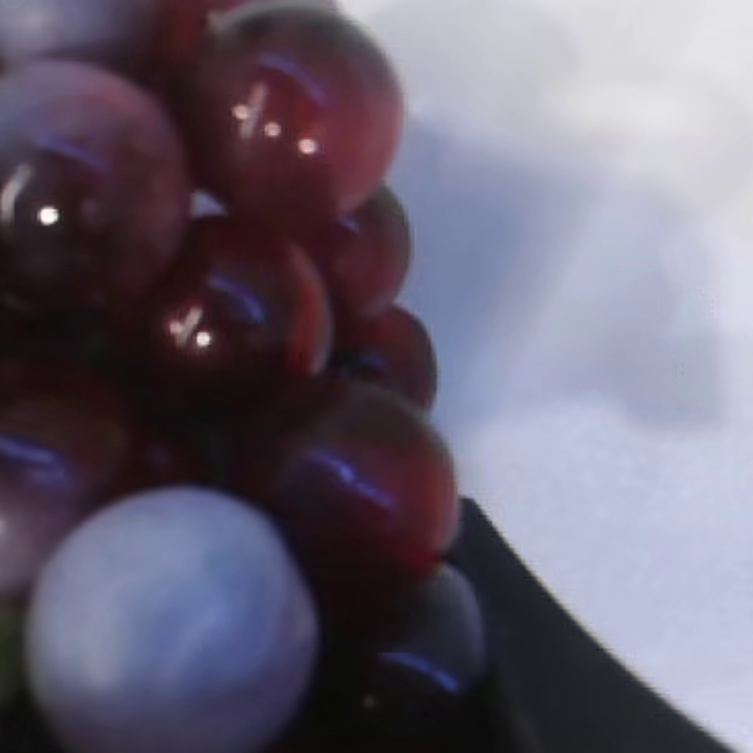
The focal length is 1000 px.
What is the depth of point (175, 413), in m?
0.088
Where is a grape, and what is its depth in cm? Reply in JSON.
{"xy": [173, 622], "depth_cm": 6.5}
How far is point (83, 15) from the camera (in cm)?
8.6
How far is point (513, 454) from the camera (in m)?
0.121
